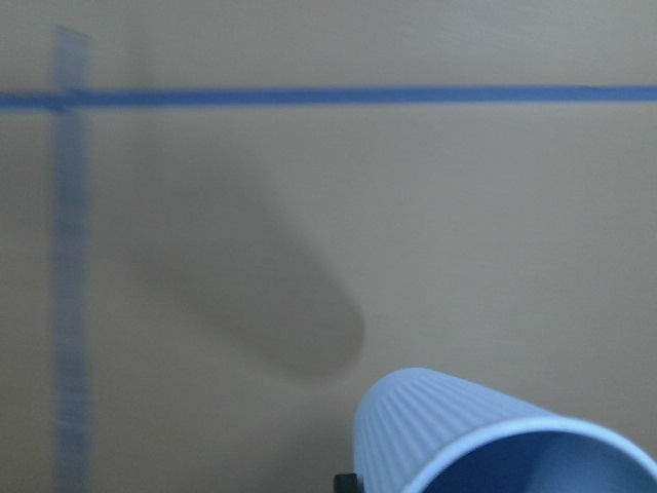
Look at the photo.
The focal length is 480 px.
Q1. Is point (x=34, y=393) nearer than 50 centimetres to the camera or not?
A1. Yes

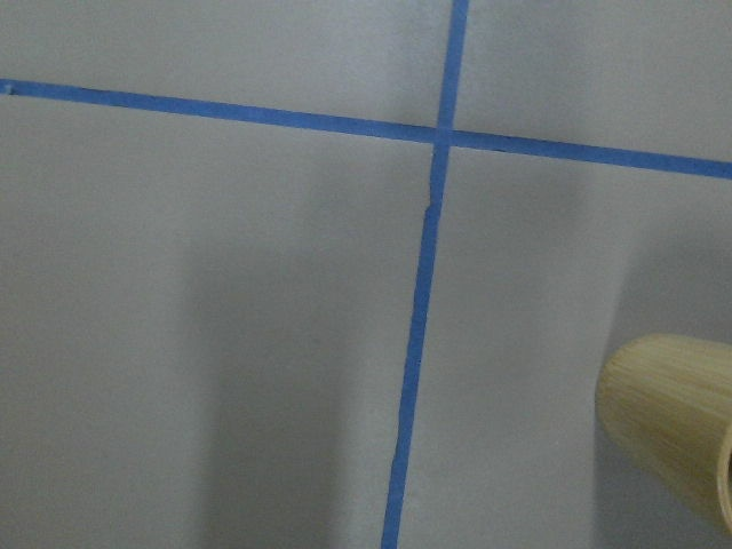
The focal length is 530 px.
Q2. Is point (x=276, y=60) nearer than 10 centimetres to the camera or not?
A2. No

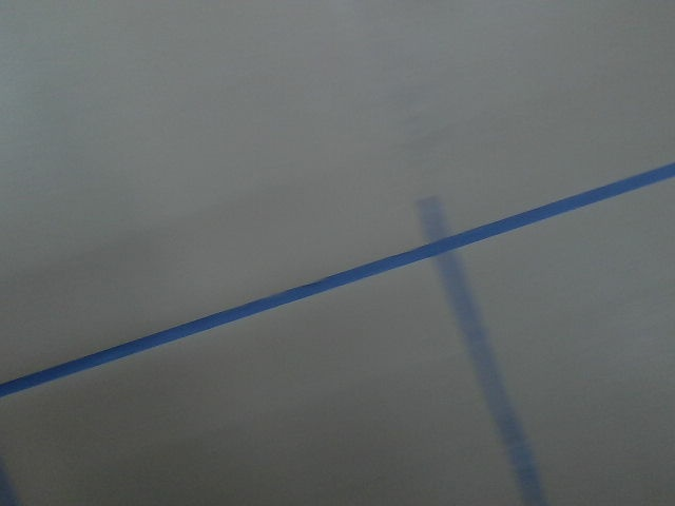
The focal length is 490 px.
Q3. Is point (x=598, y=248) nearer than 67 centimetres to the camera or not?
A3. Yes

